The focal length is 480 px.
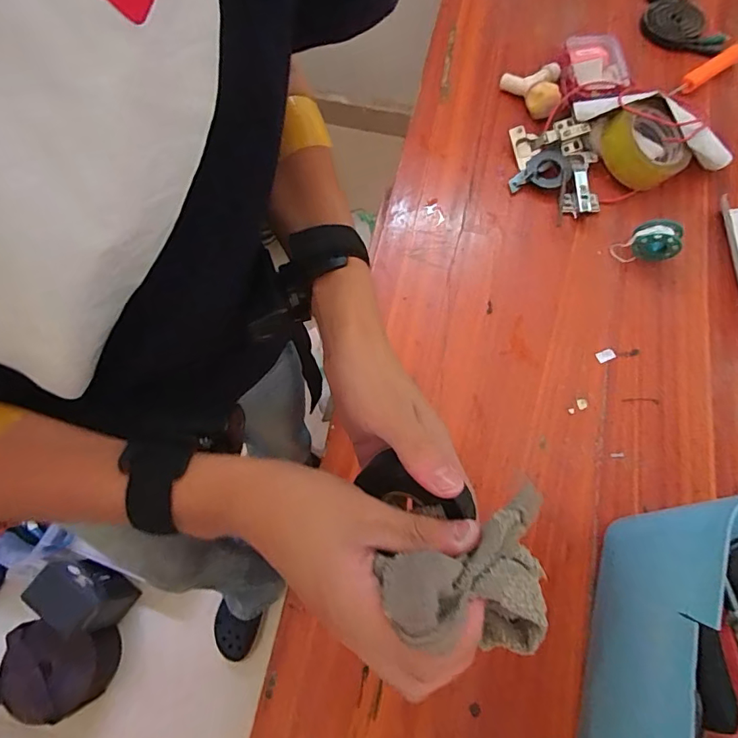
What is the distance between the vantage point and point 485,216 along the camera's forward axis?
0.643m

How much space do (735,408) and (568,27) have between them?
64.9cm

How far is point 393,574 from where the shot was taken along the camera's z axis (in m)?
0.221

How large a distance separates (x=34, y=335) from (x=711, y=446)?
654 mm

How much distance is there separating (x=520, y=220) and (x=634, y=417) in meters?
0.293

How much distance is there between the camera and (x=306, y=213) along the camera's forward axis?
345 millimetres

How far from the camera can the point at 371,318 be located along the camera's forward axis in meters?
0.308

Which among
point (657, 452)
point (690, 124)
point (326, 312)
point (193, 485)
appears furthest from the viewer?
point (690, 124)

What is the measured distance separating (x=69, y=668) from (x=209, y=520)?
115.8 centimetres

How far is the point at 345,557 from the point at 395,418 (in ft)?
0.253

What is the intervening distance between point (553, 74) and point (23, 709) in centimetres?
160.6

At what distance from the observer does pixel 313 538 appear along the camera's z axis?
24.5cm

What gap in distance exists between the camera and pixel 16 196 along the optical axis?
19.3 cm

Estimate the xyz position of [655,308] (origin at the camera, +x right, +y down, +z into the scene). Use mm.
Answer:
(362, -76, 604)

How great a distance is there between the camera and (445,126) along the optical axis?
0.701 m

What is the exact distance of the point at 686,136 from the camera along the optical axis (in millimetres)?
633

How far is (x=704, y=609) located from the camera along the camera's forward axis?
30.8 cm

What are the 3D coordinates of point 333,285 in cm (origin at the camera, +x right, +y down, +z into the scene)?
(-2.4, -5.6, 32.4)

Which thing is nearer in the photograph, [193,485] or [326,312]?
[193,485]

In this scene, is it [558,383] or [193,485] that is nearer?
[193,485]

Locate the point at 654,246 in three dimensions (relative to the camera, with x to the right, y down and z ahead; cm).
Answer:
(36.1, -15.4, 60.5)

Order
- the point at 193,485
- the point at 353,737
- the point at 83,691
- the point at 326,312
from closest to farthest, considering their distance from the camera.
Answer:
the point at 193,485, the point at 326,312, the point at 353,737, the point at 83,691

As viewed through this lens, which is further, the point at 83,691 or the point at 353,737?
the point at 83,691
